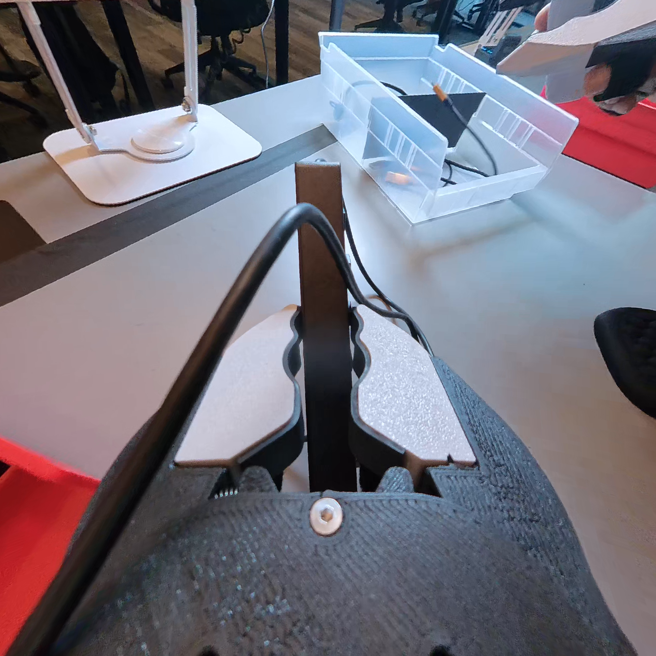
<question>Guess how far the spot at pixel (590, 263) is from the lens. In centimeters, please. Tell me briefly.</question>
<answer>The camera sees the spot at pixel (590, 263) at a depth of 35.9 cm.</answer>
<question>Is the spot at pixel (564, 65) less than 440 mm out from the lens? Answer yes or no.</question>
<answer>Yes.</answer>
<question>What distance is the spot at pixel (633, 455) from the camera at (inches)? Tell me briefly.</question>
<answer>The spot at pixel (633, 455) appears at a camera distance of 9.1 in.</answer>
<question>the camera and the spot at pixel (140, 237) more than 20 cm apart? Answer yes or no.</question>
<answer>Yes.</answer>
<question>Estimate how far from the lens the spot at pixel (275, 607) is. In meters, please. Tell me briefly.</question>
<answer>The camera sees the spot at pixel (275, 607) at a depth of 0.040 m.</answer>
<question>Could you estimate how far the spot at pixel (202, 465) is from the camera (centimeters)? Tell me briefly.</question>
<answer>In camera coordinates, the spot at pixel (202, 465) has a depth of 6.2 cm.</answer>
